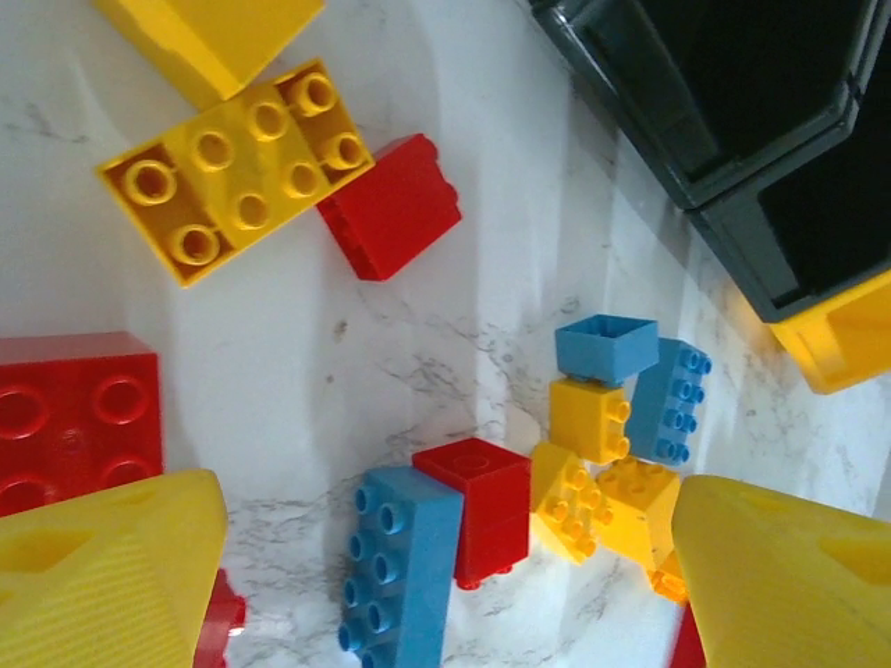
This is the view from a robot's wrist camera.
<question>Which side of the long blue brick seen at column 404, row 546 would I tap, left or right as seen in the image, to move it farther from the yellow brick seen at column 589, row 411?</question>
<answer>right</answer>
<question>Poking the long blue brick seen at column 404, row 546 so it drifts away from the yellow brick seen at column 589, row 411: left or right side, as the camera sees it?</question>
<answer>right</answer>
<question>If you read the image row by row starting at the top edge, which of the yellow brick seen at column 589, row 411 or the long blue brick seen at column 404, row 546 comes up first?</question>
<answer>the yellow brick</answer>
